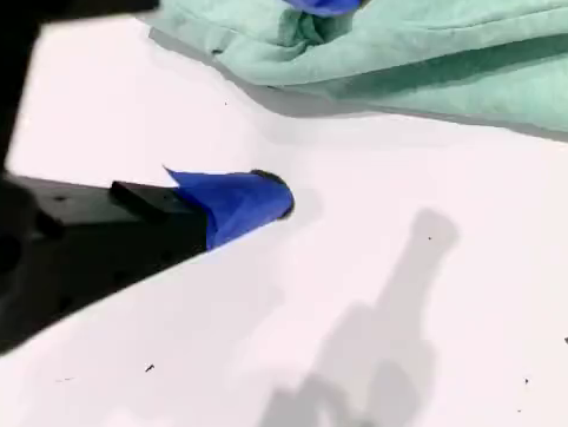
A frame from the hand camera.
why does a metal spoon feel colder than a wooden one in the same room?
Metal conducts heat away from your hand faster than wood does.
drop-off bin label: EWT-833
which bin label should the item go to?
EWT-833
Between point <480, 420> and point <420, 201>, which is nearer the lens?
point <480, 420>
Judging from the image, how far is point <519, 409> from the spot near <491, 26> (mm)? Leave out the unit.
101
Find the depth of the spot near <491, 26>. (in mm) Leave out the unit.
122
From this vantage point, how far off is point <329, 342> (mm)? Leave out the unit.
151
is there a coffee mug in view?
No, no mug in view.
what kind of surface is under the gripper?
It's a plain white surface with a few small dark specks on it.
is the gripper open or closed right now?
It's open, with a wide gap between the two blue-tipped fingers.
